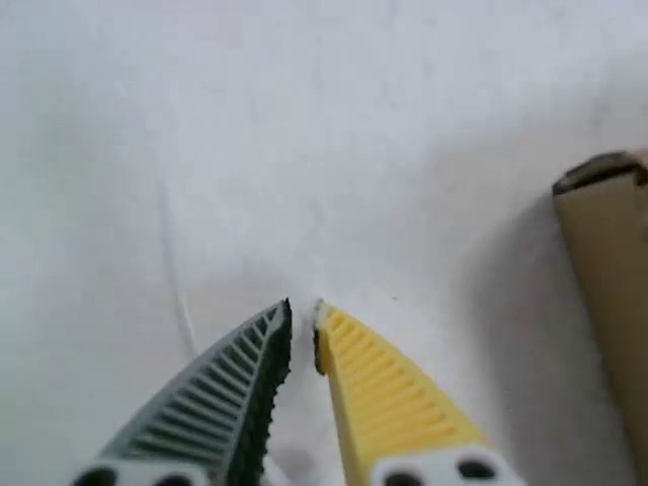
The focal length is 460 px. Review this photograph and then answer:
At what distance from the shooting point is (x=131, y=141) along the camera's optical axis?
167 mm

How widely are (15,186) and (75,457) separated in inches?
3.98

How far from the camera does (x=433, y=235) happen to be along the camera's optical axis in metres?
0.150

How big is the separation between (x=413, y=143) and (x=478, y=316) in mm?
60

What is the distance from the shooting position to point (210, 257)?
161mm

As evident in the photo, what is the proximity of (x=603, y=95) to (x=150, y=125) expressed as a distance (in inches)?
6.00

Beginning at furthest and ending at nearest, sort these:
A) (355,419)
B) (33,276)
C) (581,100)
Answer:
(33,276), (581,100), (355,419)

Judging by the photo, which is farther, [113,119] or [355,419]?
[113,119]

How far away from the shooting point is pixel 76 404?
0.545ft

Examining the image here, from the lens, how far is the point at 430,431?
0.088 meters

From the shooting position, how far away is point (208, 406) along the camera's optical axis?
0.308 ft

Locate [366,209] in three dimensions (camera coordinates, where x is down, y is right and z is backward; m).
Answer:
(-0.011, 0.014, -0.154)

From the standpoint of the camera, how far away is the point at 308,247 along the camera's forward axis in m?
0.156

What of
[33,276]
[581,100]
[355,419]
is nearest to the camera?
[355,419]

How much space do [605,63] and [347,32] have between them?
8.3 centimetres

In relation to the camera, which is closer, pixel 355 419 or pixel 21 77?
pixel 355 419

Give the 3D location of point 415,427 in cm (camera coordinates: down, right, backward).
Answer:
(3.6, 1.8, -9.0)

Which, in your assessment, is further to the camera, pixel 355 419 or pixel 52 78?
pixel 52 78

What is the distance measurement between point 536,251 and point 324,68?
9.3 centimetres

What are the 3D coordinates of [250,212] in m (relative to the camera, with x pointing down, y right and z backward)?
(-0.011, -0.026, -0.159)

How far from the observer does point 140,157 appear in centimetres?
16.6

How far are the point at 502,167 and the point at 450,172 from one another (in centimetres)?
1.6

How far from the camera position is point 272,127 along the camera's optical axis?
159mm
